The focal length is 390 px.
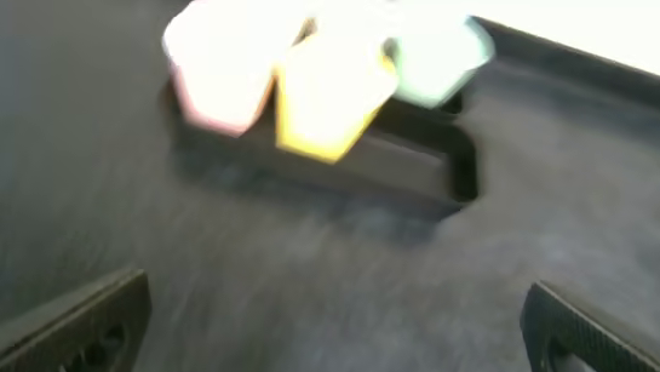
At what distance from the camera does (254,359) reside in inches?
9.58

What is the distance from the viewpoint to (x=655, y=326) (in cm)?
33.6

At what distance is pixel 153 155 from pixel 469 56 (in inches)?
11.13

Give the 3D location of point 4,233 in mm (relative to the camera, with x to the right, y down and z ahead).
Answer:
(-210, 31, 245)

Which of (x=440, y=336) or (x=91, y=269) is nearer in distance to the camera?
(x=91, y=269)

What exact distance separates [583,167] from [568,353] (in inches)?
16.48

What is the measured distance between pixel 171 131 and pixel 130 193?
6.1 cm

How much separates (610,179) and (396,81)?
0.897 feet

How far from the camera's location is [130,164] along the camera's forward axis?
295mm

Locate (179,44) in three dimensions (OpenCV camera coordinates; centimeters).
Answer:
(-10.3, -9.7, 26.2)

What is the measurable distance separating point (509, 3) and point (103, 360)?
1.691 ft

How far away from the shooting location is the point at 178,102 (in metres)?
0.30

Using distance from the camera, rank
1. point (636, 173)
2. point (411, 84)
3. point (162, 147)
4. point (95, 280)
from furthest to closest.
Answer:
point (636, 173) > point (411, 84) > point (162, 147) > point (95, 280)

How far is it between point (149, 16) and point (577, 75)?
514mm

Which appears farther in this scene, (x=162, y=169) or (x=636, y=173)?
(x=636, y=173)

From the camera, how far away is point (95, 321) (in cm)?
7.4

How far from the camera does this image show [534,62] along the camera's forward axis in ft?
1.63

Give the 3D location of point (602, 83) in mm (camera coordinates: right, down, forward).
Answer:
(350, -133, 510)

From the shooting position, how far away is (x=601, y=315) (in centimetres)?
8.0

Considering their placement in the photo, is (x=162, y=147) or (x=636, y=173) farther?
(x=636, y=173)

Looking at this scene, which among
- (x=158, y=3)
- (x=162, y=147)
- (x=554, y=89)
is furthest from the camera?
(x=554, y=89)

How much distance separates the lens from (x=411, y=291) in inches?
11.71

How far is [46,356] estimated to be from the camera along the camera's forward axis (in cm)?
6.2
